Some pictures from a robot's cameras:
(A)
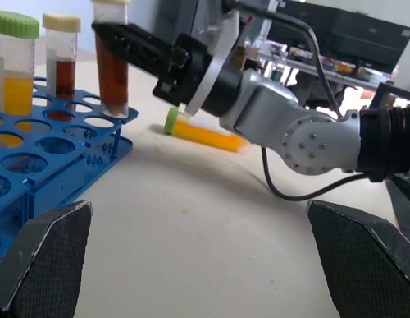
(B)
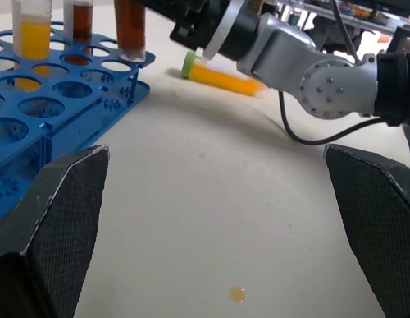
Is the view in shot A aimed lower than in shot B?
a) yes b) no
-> b
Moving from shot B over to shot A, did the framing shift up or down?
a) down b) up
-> b
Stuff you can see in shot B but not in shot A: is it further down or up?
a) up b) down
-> b
